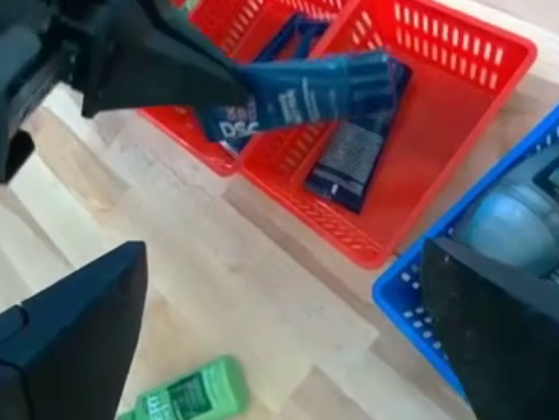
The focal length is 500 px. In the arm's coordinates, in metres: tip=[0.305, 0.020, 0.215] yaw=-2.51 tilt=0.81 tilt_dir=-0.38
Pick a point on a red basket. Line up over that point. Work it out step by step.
Red basket: pixel (468, 58)
Going straight down, the gripper lands at: (446, 311)
Gap right in the picture ≈ 0.032 m
Gap up in the picture ≈ 0.151 m
Picture right, in the arm's axes = (cos(yaw), sin(yaw)) = (cos(-2.51), sin(-2.51)) = (-0.807, -0.590)
Picture up, in the arm's axes = (-sin(yaw), cos(yaw)) = (0.590, -0.807)
Move = gap right · picture right + gap up · picture up = 0.032 · (-0.807, -0.590) + 0.151 · (0.590, -0.807) = (0.063, -0.141) m
Goal = tip + move = (0.305, 0.020) + (0.063, -0.141) = (0.368, -0.121) m
Distance to move = √(0.063² + (-0.141)²) = 0.154 m
Lined up already (within 0.02 m)? 0.154 ≥ 0.02, so no
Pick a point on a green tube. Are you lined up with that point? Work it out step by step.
Green tube: pixel (192, 404)
Going straight down, the gripper lands at: (446, 311)
Gap right in the picture ≈ -0.159 m
Gap up in the picture ≈ -0.058 m
Picture right, in the arm's axes = (cos(yaw), sin(yaw)) = (cos(-2.51), sin(-2.51)) = (-0.807, -0.590)
Picture up, in the arm's axes = (-sin(yaw), cos(yaw)) = (0.590, -0.807)
Move = gap right · picture right + gap up · picture up = -0.159 · (-0.807, -0.590) + (-0.058) · (0.590, -0.807) = (0.094, 0.141) m
Goal = tip + move = (0.305, 0.020) + (0.094, 0.141) = (0.399, 0.161) m
Distance to move = √(0.094² + 0.141²) = 0.169 m
Lined up (within 0.02 m)? 0.169 ≥ 0.02, so no
